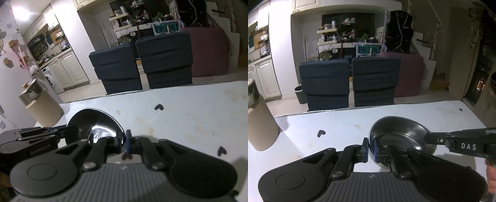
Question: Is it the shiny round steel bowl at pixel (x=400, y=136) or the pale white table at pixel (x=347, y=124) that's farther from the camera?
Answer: pale white table

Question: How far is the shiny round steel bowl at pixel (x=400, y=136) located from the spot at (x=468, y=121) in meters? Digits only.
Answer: 0.48

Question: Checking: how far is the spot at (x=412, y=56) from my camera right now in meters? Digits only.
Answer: 1.58

